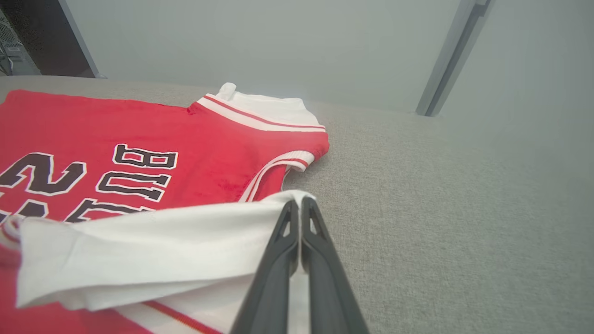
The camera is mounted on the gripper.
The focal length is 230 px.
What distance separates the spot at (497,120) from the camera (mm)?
599mm
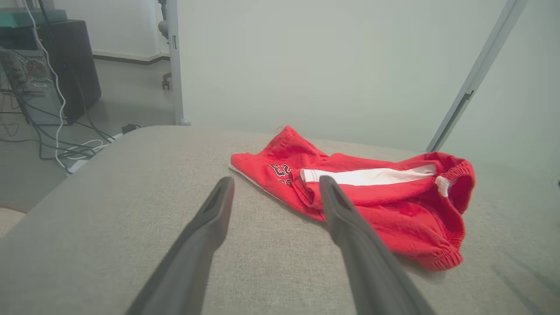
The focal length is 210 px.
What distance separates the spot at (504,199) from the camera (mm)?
384mm
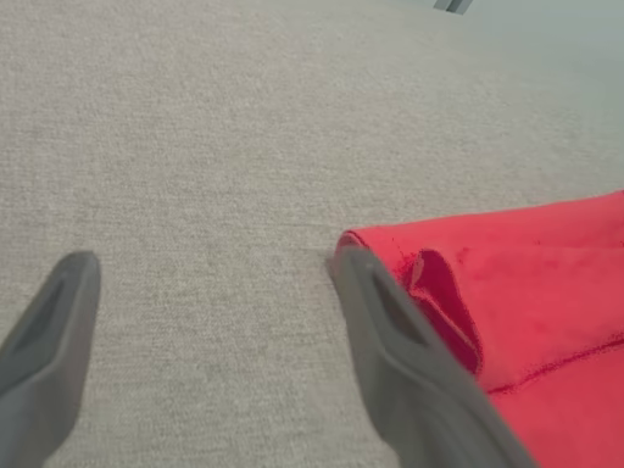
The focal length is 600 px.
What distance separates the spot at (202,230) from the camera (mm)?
210mm
